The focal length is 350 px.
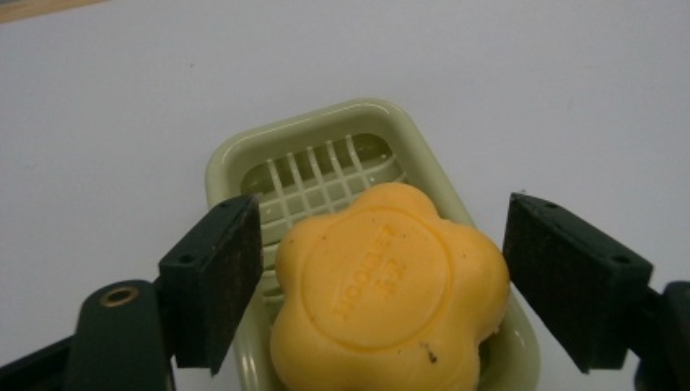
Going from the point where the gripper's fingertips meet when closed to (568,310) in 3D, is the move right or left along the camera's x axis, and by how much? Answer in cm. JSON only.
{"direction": "right", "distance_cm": 3.7}

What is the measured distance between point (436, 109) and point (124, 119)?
16.8 centimetres

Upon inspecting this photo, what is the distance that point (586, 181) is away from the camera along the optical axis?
0.161 metres

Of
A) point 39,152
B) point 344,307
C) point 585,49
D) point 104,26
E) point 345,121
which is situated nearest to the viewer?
point 344,307

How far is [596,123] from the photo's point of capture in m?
0.177

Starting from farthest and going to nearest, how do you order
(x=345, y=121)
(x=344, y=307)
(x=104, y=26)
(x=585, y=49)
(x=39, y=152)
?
(x=104, y=26), (x=585, y=49), (x=39, y=152), (x=345, y=121), (x=344, y=307)

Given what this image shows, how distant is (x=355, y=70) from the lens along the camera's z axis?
0.201 m

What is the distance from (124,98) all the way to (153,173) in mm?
59

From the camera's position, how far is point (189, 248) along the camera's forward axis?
0.070m

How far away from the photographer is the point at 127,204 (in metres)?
0.164

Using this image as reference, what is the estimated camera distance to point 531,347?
9.9cm

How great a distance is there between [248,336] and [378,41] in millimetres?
179

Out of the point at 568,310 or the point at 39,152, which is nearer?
the point at 568,310

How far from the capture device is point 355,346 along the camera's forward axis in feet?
0.238

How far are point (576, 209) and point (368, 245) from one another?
125 millimetres

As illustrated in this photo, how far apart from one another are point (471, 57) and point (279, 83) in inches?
4.36

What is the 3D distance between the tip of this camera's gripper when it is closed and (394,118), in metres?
0.050

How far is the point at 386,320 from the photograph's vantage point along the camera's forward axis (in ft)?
0.220

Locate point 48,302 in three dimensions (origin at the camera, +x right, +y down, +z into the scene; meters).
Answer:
(-0.122, 0.044, 0.144)

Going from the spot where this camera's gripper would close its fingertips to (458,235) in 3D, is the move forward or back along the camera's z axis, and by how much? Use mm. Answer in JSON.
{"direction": "back", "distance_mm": 38}

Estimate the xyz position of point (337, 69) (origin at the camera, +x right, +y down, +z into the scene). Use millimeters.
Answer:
(-4, -72, 202)

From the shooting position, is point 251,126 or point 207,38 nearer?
point 251,126

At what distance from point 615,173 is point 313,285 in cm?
16.2

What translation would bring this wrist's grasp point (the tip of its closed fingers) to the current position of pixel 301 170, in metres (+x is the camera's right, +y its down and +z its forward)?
(-0.028, -0.018, 0.037)

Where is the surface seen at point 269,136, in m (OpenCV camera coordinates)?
(-0.030, -0.024, 0.142)

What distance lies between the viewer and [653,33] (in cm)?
20.6

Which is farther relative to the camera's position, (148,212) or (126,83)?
(126,83)
